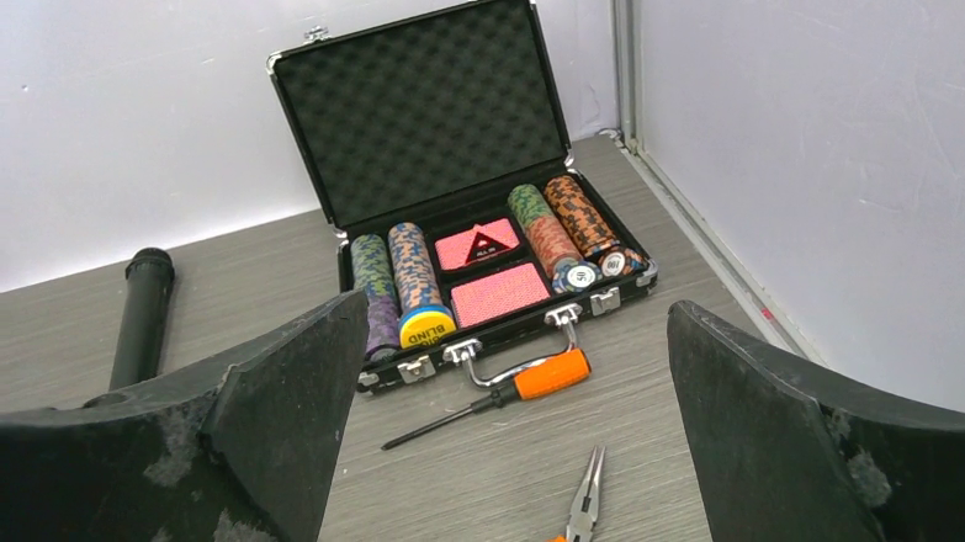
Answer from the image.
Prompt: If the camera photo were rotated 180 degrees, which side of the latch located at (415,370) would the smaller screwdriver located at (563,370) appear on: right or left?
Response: Left

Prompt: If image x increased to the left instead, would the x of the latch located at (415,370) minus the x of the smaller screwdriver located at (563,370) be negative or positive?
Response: Positive

